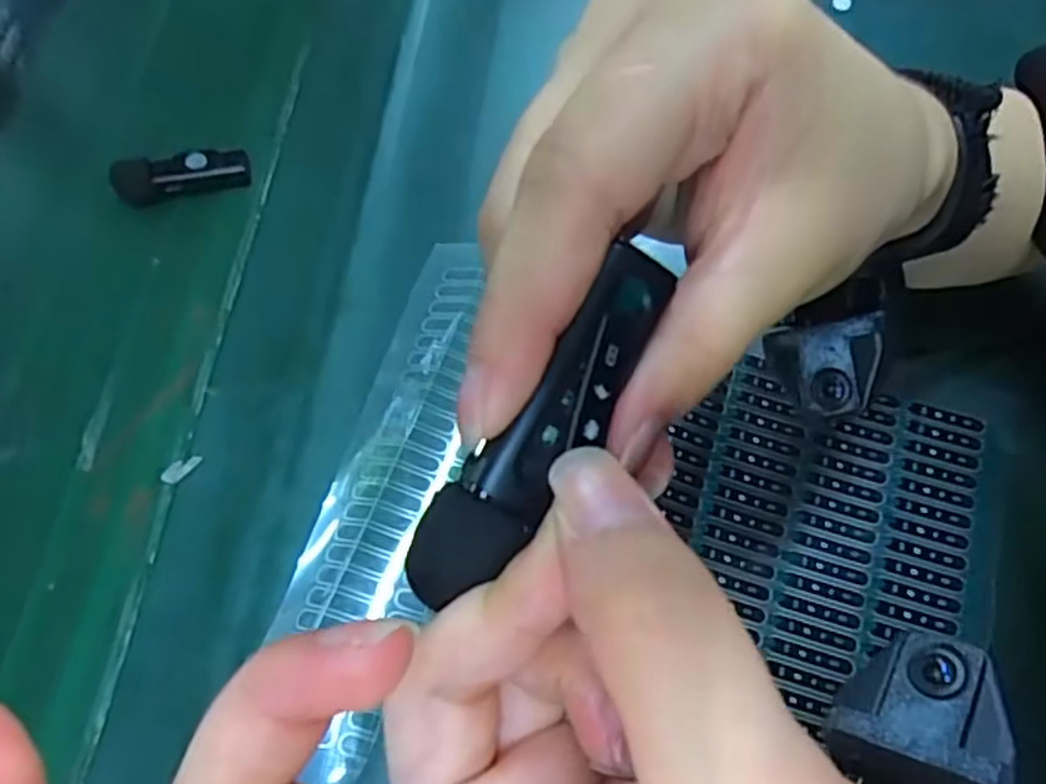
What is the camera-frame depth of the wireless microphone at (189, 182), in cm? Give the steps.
Edge pixels: (110, 186), (251, 166)
True size across the view ~ 7.0 cm
Size in the image = sqrt((251 - 110)**2 + (186 - 166)**2) = 142 px
Focal length ~ 770 px
Depth = focal length * true size / size in the image = 770 * 7.0 / 142 = 38.0 cm
